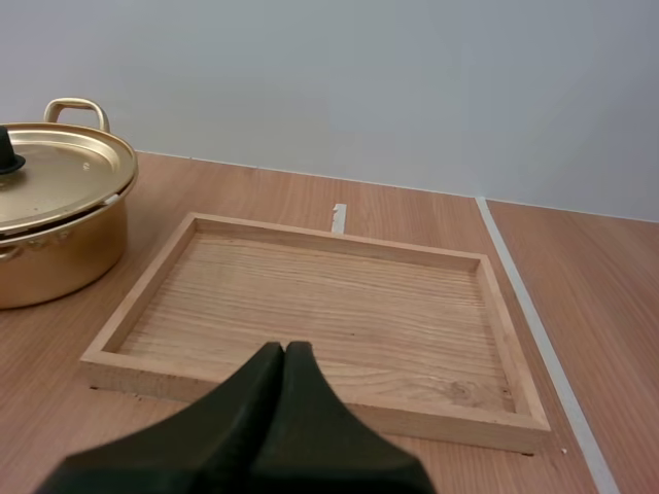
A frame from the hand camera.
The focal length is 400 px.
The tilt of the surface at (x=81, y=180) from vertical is 85°.
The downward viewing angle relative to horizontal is 36°.
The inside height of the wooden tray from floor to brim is 1.5 cm.
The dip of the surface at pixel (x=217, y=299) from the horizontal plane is 0°.
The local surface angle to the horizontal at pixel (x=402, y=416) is 83°.
